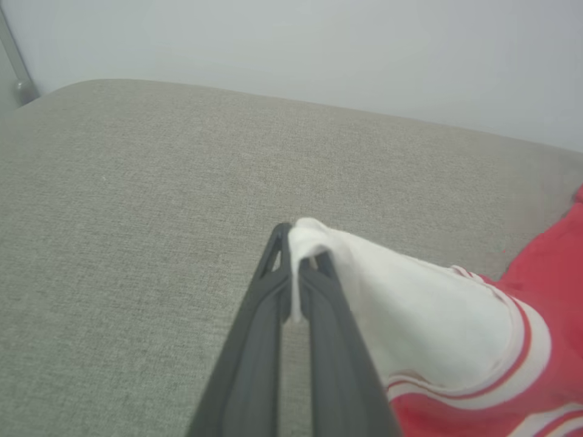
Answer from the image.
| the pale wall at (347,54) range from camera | 54 cm |
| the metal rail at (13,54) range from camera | 60 cm |
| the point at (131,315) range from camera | 18 cm |
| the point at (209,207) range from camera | 24 cm |
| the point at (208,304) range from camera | 19 cm |
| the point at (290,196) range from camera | 26 cm |
